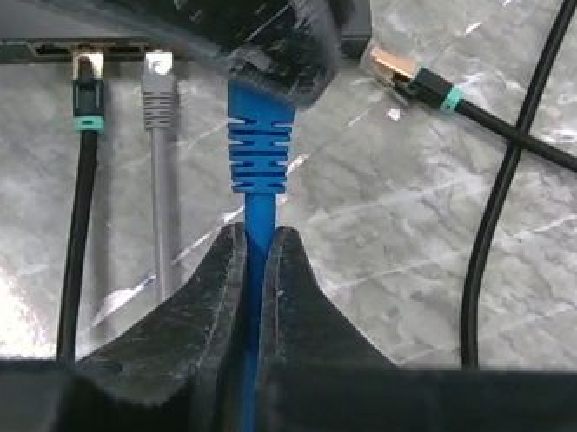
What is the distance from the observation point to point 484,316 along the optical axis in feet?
0.932

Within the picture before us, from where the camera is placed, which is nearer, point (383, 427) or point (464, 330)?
point (383, 427)

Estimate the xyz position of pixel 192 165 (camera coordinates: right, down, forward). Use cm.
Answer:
(-4.0, -2.1, 28.3)

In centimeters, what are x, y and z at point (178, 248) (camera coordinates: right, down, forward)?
(-4.4, 1.3, 27.7)

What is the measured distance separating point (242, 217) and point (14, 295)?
94 millimetres

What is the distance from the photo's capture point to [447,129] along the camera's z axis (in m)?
0.295

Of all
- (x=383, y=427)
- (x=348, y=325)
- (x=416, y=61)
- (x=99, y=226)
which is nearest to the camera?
(x=383, y=427)

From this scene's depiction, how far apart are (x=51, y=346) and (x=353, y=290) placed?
0.394 ft

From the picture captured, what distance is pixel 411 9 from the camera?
0.303 m

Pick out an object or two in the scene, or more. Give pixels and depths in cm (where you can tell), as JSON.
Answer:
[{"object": "grey plug", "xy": [162, 85], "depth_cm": 27.0}, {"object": "black plug", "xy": [84, 77], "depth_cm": 26.5}, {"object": "loose gold-tipped black cable", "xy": [397, 70]}]

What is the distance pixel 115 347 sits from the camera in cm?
8.4

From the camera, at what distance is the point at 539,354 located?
0.931 ft

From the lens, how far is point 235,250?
0.128 metres

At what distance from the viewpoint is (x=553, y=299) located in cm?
28.8

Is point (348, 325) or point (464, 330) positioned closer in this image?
point (348, 325)

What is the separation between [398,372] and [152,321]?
0.065 meters

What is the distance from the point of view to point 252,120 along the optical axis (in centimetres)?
13.2

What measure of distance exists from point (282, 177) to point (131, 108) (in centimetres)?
16.6
